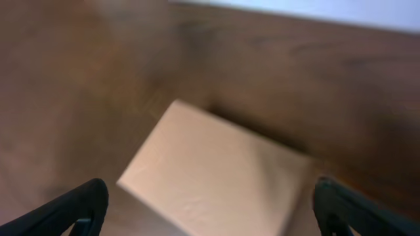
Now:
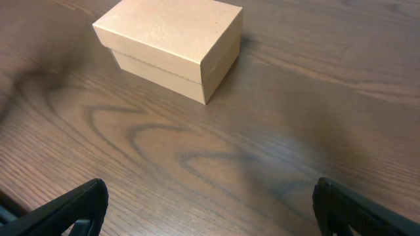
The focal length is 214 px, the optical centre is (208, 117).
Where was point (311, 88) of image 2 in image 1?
out of view
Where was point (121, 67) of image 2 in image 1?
hidden
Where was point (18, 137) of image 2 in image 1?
out of view
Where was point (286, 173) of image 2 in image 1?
out of view
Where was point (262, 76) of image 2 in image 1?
hidden
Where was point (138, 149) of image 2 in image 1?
out of view
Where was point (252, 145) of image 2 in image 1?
out of view
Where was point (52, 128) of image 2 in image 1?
out of view
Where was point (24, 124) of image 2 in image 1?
out of view
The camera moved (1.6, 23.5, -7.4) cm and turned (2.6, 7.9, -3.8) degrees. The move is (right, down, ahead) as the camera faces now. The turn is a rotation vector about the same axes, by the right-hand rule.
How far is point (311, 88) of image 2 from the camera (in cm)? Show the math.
In image 1: out of view, so can't triangulate
Depth by eye ≈ 36.4 cm
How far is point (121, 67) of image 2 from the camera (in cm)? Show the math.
In image 1: hidden, so can't triangulate
Depth by eye ≈ 41.1 cm
